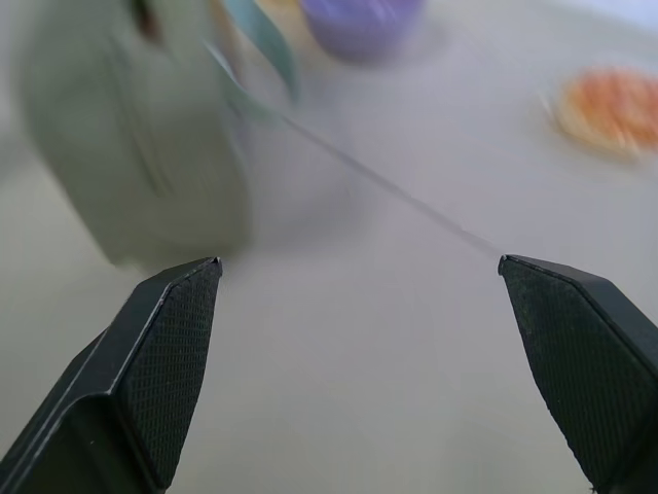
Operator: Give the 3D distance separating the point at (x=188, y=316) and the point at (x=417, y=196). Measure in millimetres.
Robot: 274 millimetres
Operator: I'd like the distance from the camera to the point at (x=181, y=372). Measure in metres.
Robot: Maybe 0.075 metres.
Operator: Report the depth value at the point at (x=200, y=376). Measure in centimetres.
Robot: The camera is 8.6 centimetres from the point at (x=200, y=376).
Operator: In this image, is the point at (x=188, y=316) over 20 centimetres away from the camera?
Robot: No.
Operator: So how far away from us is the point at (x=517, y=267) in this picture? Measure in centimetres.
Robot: I'd say 9.6 centimetres.
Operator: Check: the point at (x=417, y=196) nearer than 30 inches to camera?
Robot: Yes.
